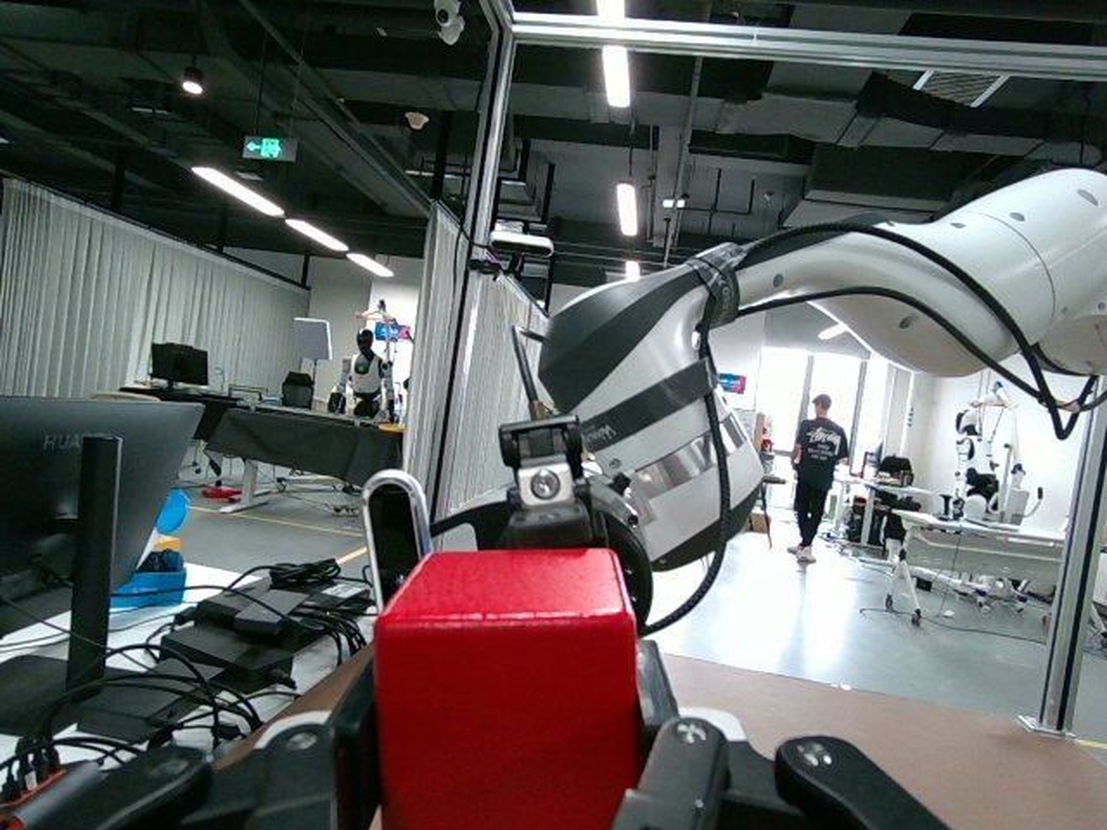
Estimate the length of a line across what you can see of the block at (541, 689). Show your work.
Real size ≈ 4.8 cm
Opposite edges: (376, 692), (637, 688)
Size in pixels = √((637 − 376)² + (692 − 688)²) = 261 px
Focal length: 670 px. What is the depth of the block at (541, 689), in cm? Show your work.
Distance from the camera = focal length × real size ÷ size in pixels = 670 × 4.8 ÷ 261 = 12.3 cm
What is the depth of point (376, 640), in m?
0.12
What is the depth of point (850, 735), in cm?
106.5
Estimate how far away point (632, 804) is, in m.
0.09
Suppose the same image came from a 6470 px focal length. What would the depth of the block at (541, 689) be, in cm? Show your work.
Distance from the camera = focal length × real size ÷ size in pixels = 6470 × 4.8 ÷ 261 = 119.0 cm
